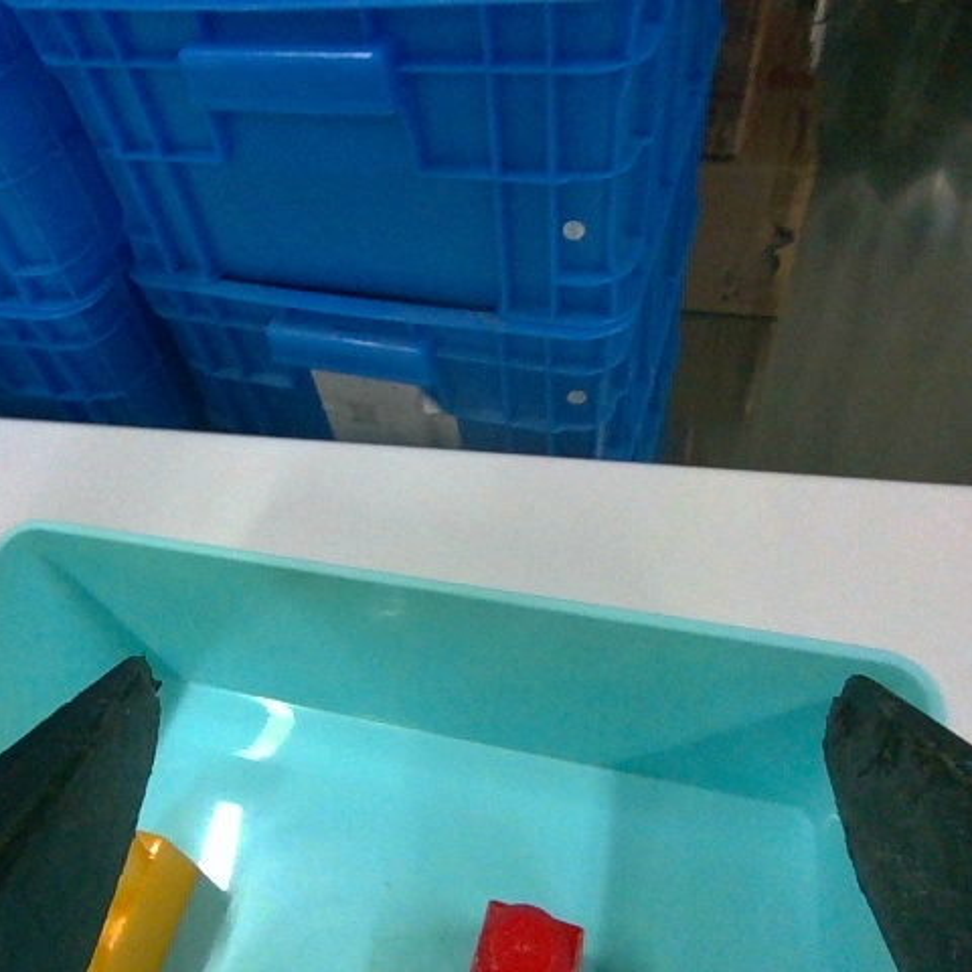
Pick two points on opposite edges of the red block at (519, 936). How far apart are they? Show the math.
True size ≈ 3.1 cm
Edges: (480, 936), (582, 936)
Apparent size = 582 - 480 = 102 px
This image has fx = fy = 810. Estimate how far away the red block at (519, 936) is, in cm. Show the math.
Distance from the camera = focal length × true size / apparent size = 810 × 3.1 / 102 = 24.6 cm
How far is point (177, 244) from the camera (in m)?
0.480
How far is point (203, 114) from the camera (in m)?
0.401
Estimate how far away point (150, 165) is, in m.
0.440
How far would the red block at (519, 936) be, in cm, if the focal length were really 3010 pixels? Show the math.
Distance from the camera = focal length × true size / apparent size = 3010 × 3.1 / 102 = 91.5 cm
